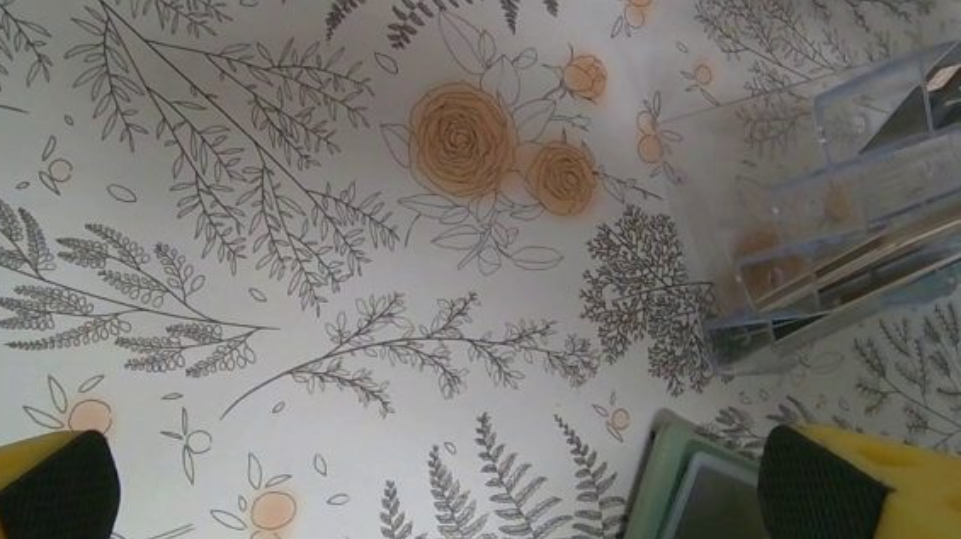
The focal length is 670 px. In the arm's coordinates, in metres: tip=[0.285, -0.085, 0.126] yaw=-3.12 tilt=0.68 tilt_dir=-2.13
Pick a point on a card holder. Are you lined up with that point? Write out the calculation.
Card holder: pixel (672, 522)
Going straight down, the gripper lands at: (280, 370)
Gap right in the picture ≈ 0.142 m
Gap up in the picture ≈ -0.063 m
Picture right, in the arm's axes = (cos(yaw), sin(yaw)) = (cos(-3.12), sin(-3.12)) = (-1.000, -0.022)
Picture up, in the arm's axes = (-sin(yaw), cos(yaw)) = (0.022, -1.000)
Move = gap right × picture right + gap up × picture up = 0.142 × (-1.000, -0.022) + (-0.063) × (0.022, -1.000) = (-0.143, 0.060) m
Target = tip + move = (0.285, -0.085) + (-0.143, 0.060) = (0.142, -0.025) m
Length of the move = √((-0.143)² + 0.060²) = 0.155 m
Lined up (within 0.02 m)? 0.155 ≥ 0.02, so no
